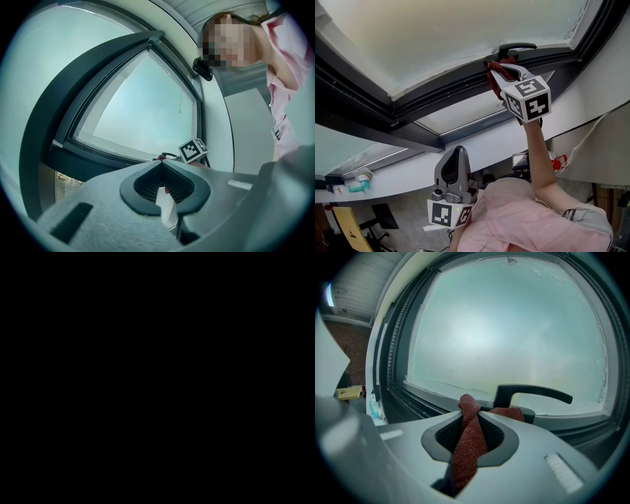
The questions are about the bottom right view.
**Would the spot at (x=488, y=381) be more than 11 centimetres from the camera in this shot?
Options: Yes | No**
Yes

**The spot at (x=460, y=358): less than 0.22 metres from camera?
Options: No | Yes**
Yes

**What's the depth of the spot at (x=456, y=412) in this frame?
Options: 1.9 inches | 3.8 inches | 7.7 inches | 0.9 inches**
3.8 inches

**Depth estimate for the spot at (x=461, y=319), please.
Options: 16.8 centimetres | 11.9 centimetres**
16.8 centimetres

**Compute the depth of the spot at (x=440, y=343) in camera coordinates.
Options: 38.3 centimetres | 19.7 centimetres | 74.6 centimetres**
19.7 centimetres

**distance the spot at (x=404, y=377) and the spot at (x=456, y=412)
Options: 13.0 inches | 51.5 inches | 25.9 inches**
13.0 inches

